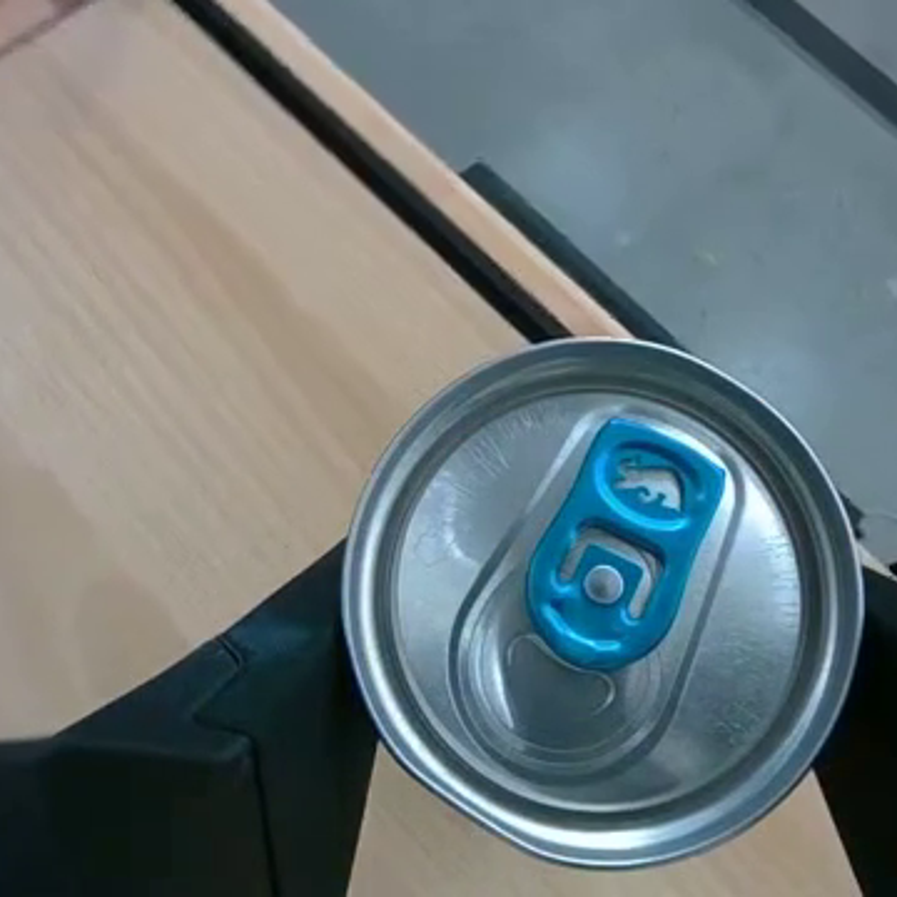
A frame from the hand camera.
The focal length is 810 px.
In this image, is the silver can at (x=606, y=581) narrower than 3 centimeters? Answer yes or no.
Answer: no
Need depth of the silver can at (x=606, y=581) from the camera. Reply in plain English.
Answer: The camera sees the silver can at (x=606, y=581) at a depth of 77 millimeters.
